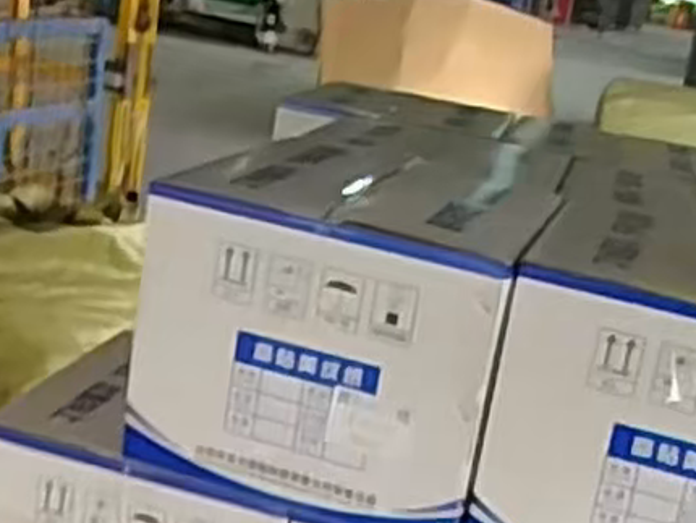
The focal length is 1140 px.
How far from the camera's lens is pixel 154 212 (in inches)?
35.20

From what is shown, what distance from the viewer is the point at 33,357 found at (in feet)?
7.911

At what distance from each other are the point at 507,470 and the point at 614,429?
0.287 ft

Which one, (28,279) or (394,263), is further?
(28,279)

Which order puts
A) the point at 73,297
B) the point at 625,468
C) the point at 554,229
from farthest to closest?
the point at 73,297 → the point at 554,229 → the point at 625,468

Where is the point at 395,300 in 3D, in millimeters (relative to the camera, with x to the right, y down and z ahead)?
(36, 29, 853)

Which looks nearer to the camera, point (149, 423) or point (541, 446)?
point (541, 446)

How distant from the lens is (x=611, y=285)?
2.701ft

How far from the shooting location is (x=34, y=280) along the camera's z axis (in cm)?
245.7

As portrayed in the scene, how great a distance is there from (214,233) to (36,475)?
0.908ft

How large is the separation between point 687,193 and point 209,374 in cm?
56.8

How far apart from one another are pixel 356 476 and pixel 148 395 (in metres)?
0.188

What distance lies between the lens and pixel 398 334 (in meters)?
0.858

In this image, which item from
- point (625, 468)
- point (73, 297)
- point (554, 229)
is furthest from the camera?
point (73, 297)

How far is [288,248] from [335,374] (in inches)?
4.13

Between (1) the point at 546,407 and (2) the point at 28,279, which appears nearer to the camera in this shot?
(1) the point at 546,407

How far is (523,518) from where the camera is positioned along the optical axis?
870 mm

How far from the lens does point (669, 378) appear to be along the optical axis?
813mm

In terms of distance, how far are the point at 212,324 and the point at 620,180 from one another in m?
0.521

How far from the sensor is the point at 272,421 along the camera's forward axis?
909 mm

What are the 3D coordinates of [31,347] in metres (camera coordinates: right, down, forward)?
(-0.667, 0.181, 2.416)

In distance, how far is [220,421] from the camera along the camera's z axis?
3.033ft

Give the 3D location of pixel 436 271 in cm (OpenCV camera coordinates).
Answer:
(6.5, 0.7, 84.2)
